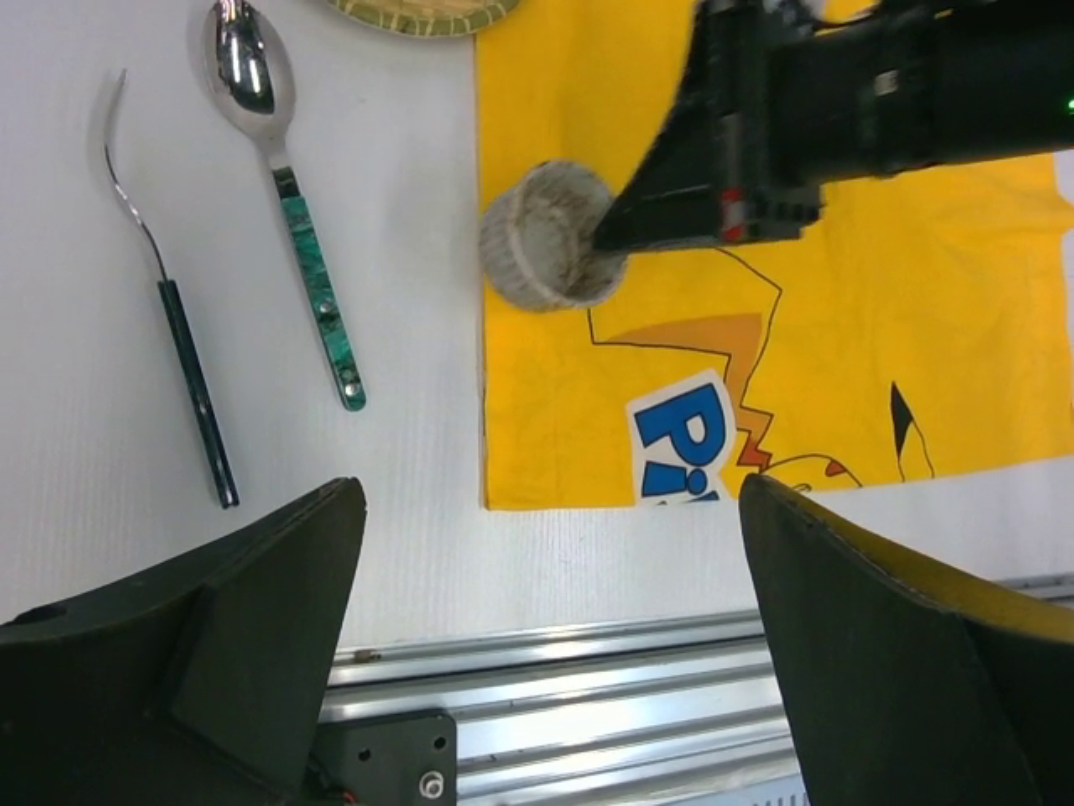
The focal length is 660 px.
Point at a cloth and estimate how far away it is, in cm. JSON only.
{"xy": [890, 348], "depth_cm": 49.6}
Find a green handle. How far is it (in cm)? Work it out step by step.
Location: (299, 225)
Edge pixels: (281, 168), (357, 410)
Size in the image = √((357 − 281)² + (410 − 168)²) = 254 px
Physical size ≈ 13.1 cm
Depth = focal length × physical size / size in the image = 660 × 13.1 / 254 = 34.0 cm
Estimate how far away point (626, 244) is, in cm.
31.9
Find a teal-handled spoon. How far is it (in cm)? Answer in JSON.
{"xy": [247, 66], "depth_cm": 31.6}
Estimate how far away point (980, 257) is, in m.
0.537
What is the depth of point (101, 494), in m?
0.309
